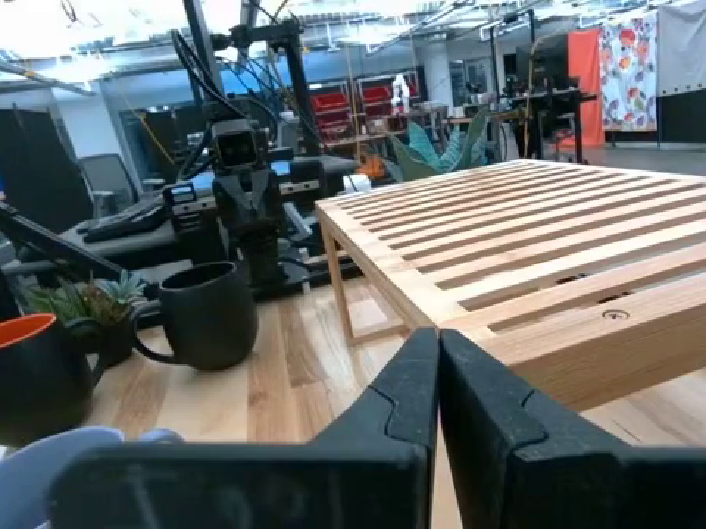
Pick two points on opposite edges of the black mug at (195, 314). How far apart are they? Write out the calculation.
Real size ≈ 12.7 cm
Edges: (195, 266), (195, 368)
Size in pixels = 368 − 266 = 102 px
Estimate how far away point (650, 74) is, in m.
5.765
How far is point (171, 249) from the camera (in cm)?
108.0
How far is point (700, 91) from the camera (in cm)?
558.6
